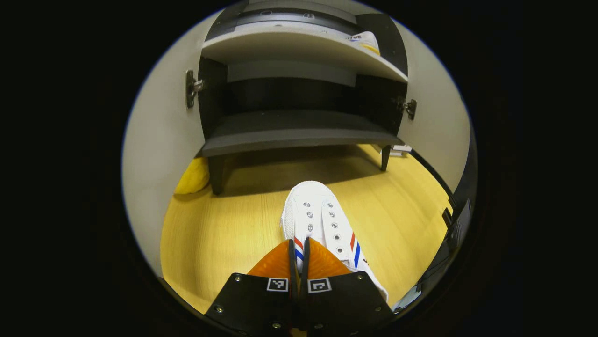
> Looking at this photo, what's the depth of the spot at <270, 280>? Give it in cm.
6.4 centimetres.
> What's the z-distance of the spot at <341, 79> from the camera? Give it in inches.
16.2 inches.
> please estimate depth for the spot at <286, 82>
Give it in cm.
37.9 centimetres.
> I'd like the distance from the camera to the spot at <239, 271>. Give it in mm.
155 millimetres.
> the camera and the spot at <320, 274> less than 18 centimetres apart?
Yes.
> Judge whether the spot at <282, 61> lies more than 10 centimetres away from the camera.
Yes.
